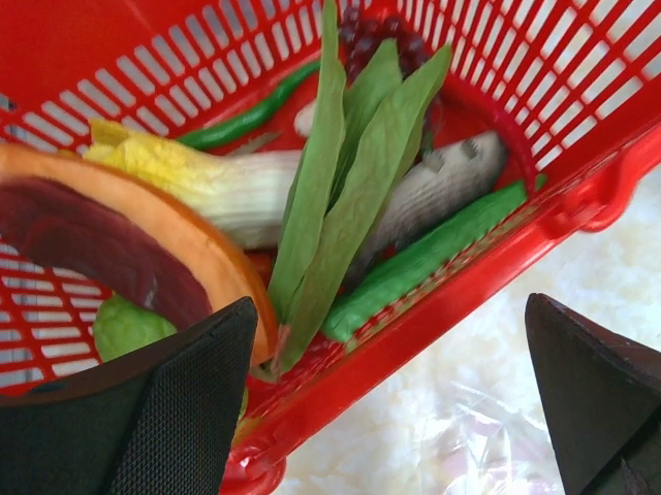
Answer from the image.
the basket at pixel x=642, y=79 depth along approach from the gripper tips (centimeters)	16.6
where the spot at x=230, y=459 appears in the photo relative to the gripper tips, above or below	below
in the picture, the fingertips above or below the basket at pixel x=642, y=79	below
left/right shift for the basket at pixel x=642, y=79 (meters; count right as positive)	+0.149
